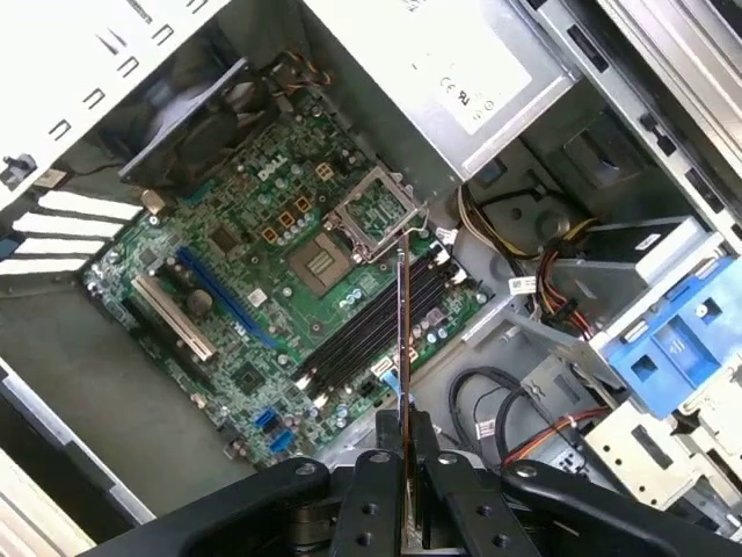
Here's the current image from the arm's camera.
Question: If you widened the canvas to add room next to the processor chip at (320, 261) on the side away from the blue drive bracket at (693, 333), which edge would you extend, left or right?
Answer: left

Question: If a wiper moved leftward across the whole photo, which would it pass later, the processor chip at (320, 261) or the blue drive bracket at (693, 333)?
Answer: the processor chip

